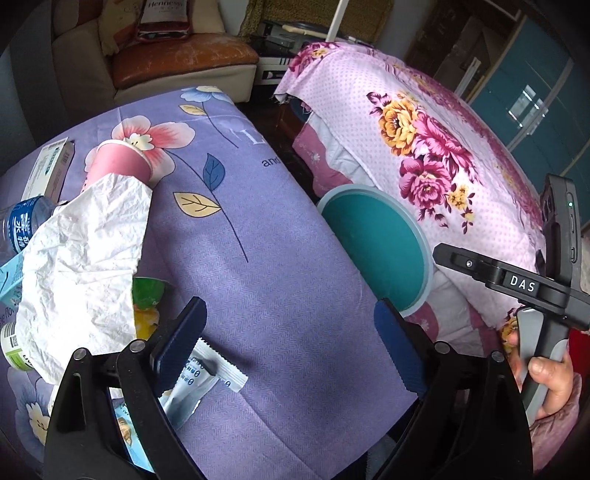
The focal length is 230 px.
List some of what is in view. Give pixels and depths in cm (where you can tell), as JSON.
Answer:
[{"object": "sachet", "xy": [207, 377], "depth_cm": 12.9}, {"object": "purple cloth", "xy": [277, 259], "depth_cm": 21.6}, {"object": "crumpled paper", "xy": [81, 266]}]

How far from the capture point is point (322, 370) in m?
0.176

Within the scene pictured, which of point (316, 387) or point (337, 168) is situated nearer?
point (316, 387)

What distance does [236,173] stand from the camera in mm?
254

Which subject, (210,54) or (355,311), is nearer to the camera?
(355,311)

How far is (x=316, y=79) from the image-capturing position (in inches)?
20.25

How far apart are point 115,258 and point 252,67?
1.030 meters

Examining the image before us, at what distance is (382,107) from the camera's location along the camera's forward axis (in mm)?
413

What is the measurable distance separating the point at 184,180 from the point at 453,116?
86.1cm

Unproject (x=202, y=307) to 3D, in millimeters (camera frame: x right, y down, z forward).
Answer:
(-42, 33, 103)

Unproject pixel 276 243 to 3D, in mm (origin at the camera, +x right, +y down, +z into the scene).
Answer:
(-11, 3, 224)

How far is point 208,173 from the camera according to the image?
24.5 cm

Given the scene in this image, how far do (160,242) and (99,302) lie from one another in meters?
0.096

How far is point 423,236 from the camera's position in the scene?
0.368m

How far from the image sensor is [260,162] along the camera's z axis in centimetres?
26.9

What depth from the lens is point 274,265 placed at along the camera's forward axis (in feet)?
0.698

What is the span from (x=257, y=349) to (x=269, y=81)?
1426mm

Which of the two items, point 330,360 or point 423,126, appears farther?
point 423,126
